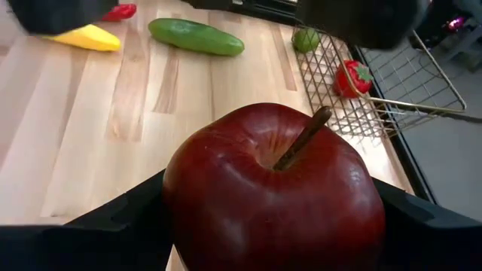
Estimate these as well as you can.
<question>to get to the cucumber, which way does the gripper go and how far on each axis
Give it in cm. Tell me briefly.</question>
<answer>9 centimeters left, 6 centimeters up and 34 centimeters forward.</answer>
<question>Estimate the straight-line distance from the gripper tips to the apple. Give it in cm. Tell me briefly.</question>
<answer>Approximately 5 centimeters.</answer>
